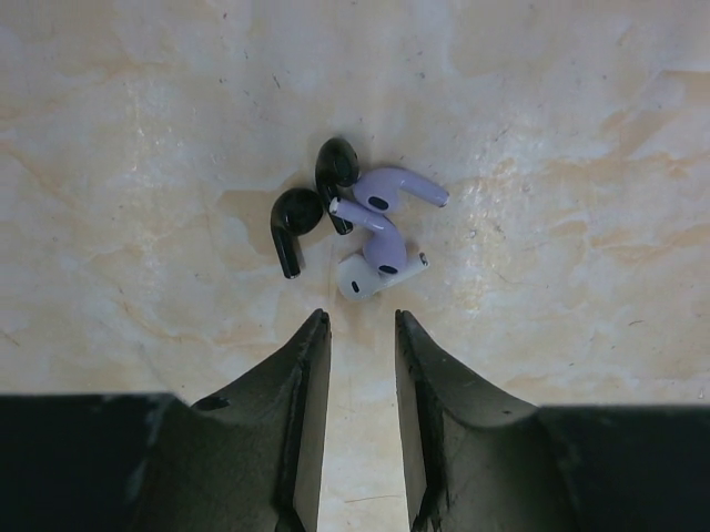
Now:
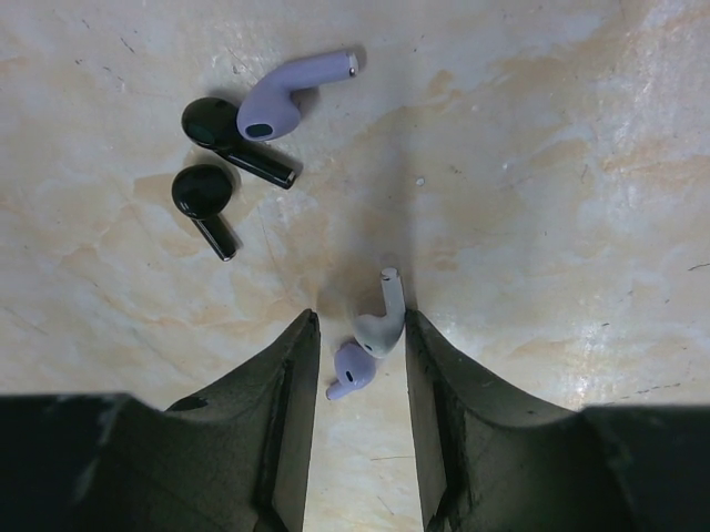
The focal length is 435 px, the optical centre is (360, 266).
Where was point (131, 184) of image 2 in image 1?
[218, 194]
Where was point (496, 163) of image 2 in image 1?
[528, 229]
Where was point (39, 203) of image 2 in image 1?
[101, 195]
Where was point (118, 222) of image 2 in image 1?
[184, 228]
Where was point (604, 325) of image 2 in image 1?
[570, 365]
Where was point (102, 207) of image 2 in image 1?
[174, 211]
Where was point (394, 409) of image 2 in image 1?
[387, 442]
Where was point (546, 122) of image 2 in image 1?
[565, 206]
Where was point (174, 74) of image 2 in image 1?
[307, 112]
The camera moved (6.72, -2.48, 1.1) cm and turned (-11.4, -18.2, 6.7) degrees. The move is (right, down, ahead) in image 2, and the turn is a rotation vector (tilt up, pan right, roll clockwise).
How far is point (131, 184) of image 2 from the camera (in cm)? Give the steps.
Match in image 1: (218, 194)
Lens distortion: small
Corrected for the turn = (218, 194) rotated by (11.4, 18.2, -6.7) degrees = (345, 116)
Parallax in x = 345 - 131 = 214 px
Pixels from centre = 345 - 360 = -15 px
Depth = (focal length · move right - pixels from centre · move ahead) / parallax = (435 · 6.72 - (-15) · 1.1) / 214 = (2923.2 - (-16.5)) / 214 = 2939.7 / 214 = 13.7 cm
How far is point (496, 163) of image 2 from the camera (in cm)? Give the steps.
Match in image 1: (528, 229)
Lens distortion: small
Corrected for the turn = (528, 229) rotated by (11.4, 18.2, -6.7) degrees = (717, 86)
Parallax in x = 717 - 496 = 221 px
Pixels from centre = 717 - 360 = 357 px
Depth = (focal length · move right - pixels from centre · move ahead) / parallax = (435 · 6.72 - 357 · 1.1) / 221 = (2923.2 - 392.7) / 221 = 2530.5 / 221 = 11.5 cm
